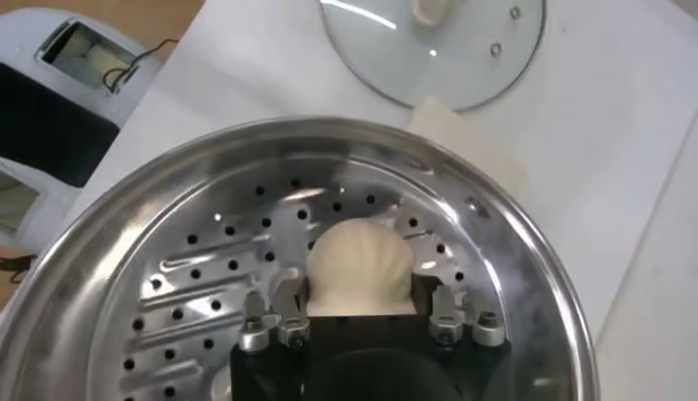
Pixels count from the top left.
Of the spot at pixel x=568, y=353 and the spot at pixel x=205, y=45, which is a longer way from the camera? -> The spot at pixel x=205, y=45.
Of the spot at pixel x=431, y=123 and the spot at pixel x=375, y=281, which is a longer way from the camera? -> The spot at pixel x=431, y=123.
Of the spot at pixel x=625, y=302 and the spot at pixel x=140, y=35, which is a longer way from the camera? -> The spot at pixel x=140, y=35.
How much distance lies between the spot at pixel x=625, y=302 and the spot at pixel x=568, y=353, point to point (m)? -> 0.328 metres.
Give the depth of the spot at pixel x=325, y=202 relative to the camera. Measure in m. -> 0.251 metres.
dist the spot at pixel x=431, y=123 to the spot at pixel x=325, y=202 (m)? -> 0.228 metres.
